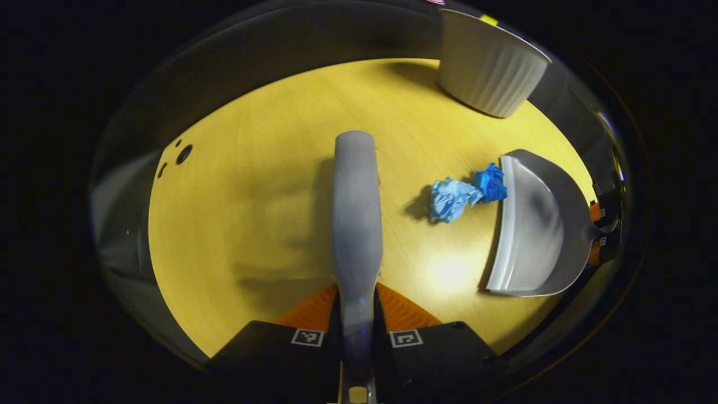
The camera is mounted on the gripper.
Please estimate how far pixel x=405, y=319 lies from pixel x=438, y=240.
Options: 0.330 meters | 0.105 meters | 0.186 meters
0.105 meters
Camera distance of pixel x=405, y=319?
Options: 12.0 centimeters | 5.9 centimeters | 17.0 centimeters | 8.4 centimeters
8.4 centimeters
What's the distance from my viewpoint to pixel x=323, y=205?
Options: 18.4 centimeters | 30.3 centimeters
18.4 centimeters
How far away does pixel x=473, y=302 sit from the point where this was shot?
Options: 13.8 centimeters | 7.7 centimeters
13.8 centimeters
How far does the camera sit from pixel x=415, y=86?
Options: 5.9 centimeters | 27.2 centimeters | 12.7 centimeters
27.2 centimeters
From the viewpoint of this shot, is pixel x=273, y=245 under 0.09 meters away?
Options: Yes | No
No
